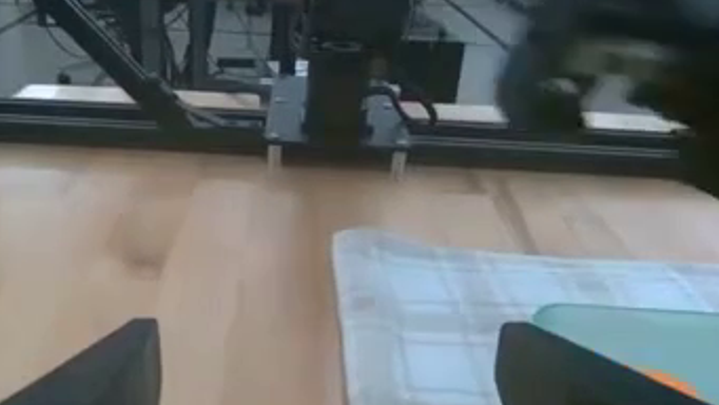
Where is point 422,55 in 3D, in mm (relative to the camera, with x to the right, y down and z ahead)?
(193, -470, 2300)

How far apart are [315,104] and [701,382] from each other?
14.68 inches

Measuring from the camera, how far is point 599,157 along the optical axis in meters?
0.64

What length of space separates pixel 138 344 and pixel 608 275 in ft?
1.36

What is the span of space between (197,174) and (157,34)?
4.690ft

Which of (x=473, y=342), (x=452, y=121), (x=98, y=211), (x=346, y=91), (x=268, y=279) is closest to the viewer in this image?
(x=473, y=342)

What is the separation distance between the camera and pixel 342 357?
0.35 metres

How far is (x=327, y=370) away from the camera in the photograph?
348mm

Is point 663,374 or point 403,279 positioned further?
point 403,279

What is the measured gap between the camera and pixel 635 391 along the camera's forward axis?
0.09 meters

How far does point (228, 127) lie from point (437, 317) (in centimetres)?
29.2

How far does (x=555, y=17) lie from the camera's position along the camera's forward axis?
0.665 feet

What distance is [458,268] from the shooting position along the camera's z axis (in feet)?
1.46

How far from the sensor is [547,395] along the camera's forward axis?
0.304 feet

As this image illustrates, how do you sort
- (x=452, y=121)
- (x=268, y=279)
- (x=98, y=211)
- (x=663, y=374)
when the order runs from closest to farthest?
(x=663, y=374), (x=268, y=279), (x=98, y=211), (x=452, y=121)

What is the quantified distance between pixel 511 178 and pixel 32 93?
1.572ft

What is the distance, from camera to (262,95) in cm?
72.0

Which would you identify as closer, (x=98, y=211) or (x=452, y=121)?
(x=98, y=211)

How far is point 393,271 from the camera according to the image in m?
0.43

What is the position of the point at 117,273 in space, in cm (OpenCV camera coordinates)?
(-15.0, 4.3, 40.5)

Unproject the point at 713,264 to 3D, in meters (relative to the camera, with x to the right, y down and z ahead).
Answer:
(0.233, 0.043, 0.492)

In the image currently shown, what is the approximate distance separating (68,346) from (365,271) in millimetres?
179
